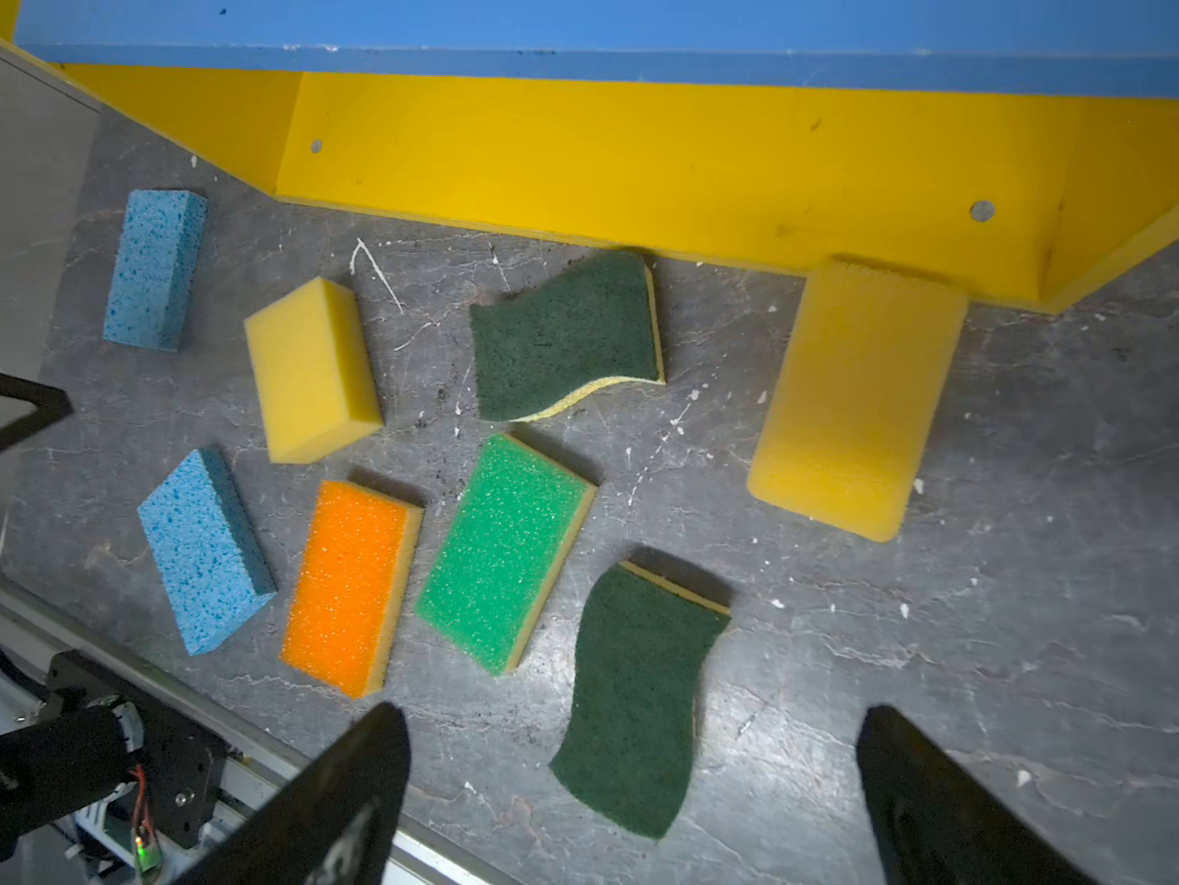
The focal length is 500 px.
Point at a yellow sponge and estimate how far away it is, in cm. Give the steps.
Location: (319, 403)
Edges: (256, 382), (368, 358)
Span in pixels = √((368 − 256)² + (382 − 358)²) = 115 px
Physical span ≈ 7.5 cm
Distance = focal length × physical span / span in pixels = 500 × 7.5 / 115 = 32.6 cm
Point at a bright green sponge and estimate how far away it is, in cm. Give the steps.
Location: (526, 502)
Edges: (458, 646), (545, 457)
Span in pixels = √((545 − 458)² + (646 − 457)²) = 208 px
Physical span ≈ 11.4 cm
Distance = focal length × physical span / span in pixels = 500 × 11.4 / 208 = 27.4 cm
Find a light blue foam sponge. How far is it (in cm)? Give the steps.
Location: (197, 526)
Edges: (172, 472), (236, 630)
Span in pixels = √((236 − 172)² + (630 − 472)²) = 170 px
Physical span ≈ 12.6 cm
Distance = focal length × physical span / span in pixels = 500 × 12.6 / 170 = 37.1 cm
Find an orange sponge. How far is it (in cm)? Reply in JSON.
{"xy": [364, 529], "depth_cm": 31.3}
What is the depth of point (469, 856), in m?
0.297
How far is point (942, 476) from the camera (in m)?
0.239
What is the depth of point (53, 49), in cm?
23.5
